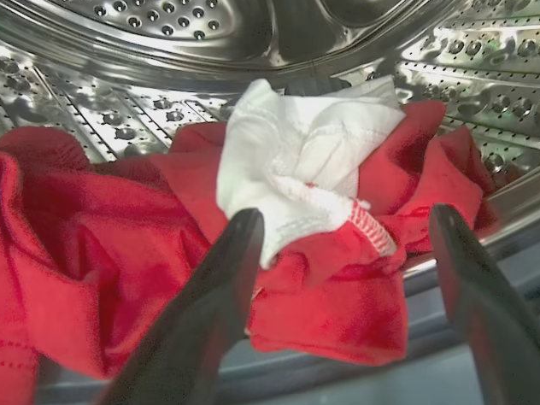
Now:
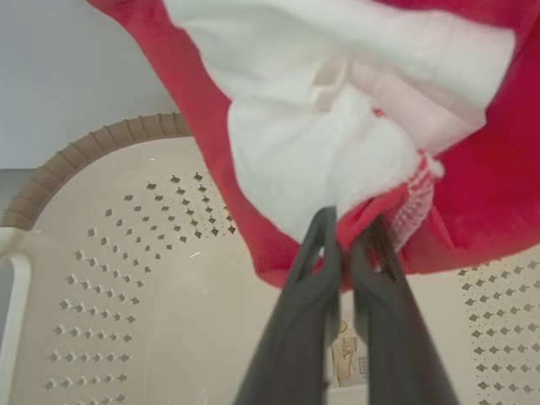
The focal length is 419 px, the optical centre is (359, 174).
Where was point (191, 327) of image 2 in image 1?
out of view
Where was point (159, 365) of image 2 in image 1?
out of view
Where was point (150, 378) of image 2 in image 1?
out of view
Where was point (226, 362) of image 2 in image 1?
out of view
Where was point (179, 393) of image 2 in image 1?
out of view
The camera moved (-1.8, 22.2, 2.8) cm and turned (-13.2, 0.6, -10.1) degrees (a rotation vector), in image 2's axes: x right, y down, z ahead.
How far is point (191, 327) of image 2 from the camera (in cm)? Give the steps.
In image 1: out of view, so can't triangulate
Depth by eye: about 29.5 cm
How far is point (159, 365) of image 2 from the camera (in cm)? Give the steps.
In image 1: out of view, so can't triangulate
Depth by eye: about 28.0 cm
